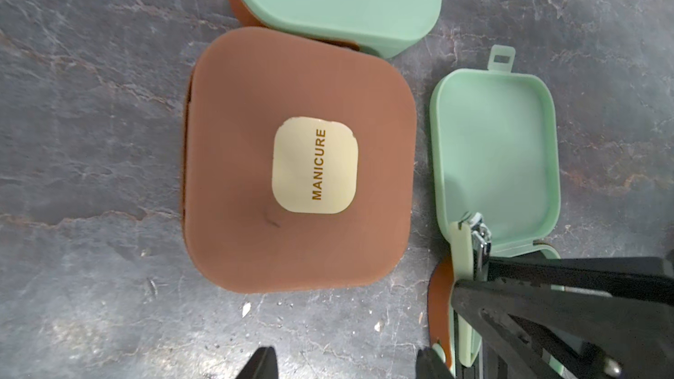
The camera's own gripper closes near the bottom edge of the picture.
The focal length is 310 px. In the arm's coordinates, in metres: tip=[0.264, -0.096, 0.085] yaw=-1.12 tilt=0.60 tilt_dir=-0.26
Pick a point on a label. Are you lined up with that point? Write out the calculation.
Label: pixel (313, 145)
Going straight down, the gripper lands at: (286, 291)
Error right in the picture ~ 0.006 m
Error up in the picture ~ 0.069 m
Picture right, in the arm's axes = (cos(yaw), sin(yaw)) = (cos(-1.12), sin(-1.12)) = (0.436, -0.900)
Picture up, in the arm's axes = (-sin(yaw), cos(yaw)) = (0.900, 0.436)
Move = error right * picture right + error up * picture up = 0.006 * (0.436, -0.900) + 0.069 * (0.900, 0.436) = (0.065, 0.025) m
Target = tip + move = (0.264, -0.096) + (0.065, 0.025) = (0.329, -0.071) m
Length of the move = sqrt(0.065**2 + 0.025**2) = 0.070 m
Lined up (within 0.02 m)? 0.070 >= 0.02, so no
